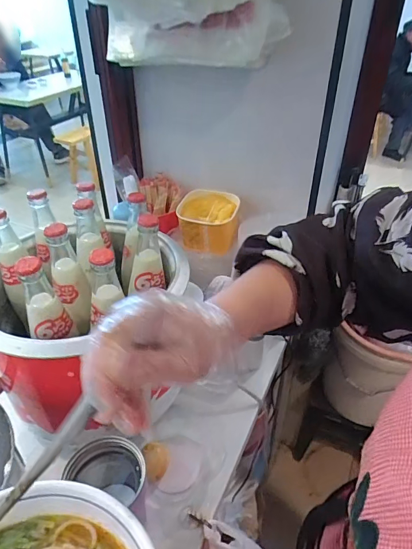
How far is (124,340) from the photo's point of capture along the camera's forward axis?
0.26 meters

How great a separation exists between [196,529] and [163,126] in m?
0.71

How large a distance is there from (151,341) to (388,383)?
90.9cm

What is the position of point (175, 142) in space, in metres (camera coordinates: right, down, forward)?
(-0.070, -0.300, 0.893)

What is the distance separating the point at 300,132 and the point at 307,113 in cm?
7.3

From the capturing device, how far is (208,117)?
767 millimetres

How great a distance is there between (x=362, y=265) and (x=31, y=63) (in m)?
2.62

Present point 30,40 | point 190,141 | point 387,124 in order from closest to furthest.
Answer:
1. point 190,141
2. point 30,40
3. point 387,124

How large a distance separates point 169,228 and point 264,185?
441 mm

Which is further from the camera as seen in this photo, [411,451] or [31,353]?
[31,353]

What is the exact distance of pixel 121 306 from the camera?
28.8 centimetres

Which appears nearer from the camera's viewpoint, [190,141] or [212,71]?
[212,71]

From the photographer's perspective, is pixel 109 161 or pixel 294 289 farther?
pixel 109 161

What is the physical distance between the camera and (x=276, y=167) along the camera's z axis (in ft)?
3.53

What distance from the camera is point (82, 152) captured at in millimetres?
2445

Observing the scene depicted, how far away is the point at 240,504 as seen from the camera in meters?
0.90

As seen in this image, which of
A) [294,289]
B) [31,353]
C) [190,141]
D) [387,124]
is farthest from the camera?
[387,124]

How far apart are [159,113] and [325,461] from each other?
4.432 feet

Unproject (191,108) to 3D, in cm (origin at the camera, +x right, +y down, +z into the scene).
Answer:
(-2.6, -30.7, 72.3)

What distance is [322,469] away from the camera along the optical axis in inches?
57.40

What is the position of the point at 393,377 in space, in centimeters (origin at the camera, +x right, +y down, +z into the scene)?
(47.1, 25.9, 98.9)

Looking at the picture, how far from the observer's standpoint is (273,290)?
1.213 feet

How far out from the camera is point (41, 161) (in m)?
2.40
